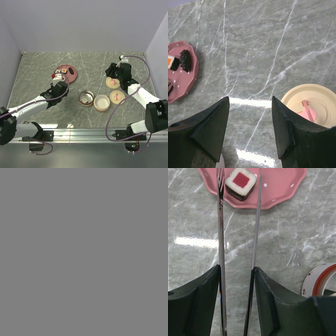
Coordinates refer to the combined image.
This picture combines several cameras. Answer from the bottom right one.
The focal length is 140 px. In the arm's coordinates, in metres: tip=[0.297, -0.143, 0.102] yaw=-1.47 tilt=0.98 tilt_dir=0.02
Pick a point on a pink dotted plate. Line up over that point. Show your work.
Pink dotted plate: pixel (281, 186)
Spot straight below the gripper: (233, 267)
Error right in the image ≈ 0.084 m
Error up in the image ≈ 0.149 m
Image right, in the arm's axes = (cos(yaw), sin(yaw)) = (cos(-1.47), sin(-1.47)) = (0.101, -0.995)
Image up, in the arm's axes = (-sin(yaw), cos(yaw)) = (0.995, 0.101)
Move = error right * image right + error up * image up = 0.084 * (0.101, -0.995) + 0.149 * (0.995, 0.101) = (0.157, -0.069) m
Goal = tip + move = (0.297, -0.143) + (0.157, -0.069) = (0.454, -0.212) m
Length of the move = sqrt(0.157^2 + (-0.069)^2) = 0.171 m
Lined up before the move (within 0.02 m)? 0.171 >= 0.02, so no
